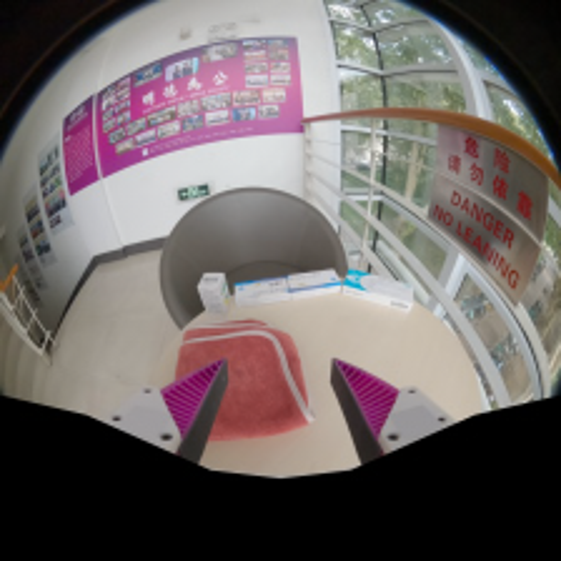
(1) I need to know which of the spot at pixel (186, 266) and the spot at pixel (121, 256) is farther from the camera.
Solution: The spot at pixel (121, 256), it's more distant.
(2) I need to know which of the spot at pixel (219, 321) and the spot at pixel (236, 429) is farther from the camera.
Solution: The spot at pixel (219, 321), it's more distant.
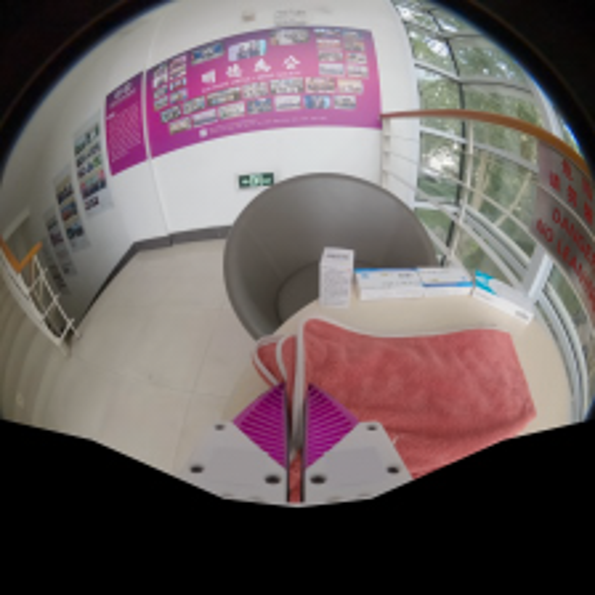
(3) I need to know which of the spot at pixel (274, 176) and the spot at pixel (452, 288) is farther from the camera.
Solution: The spot at pixel (274, 176), it's more distant.
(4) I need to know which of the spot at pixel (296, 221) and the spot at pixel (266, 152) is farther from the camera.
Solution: The spot at pixel (266, 152), it's more distant.
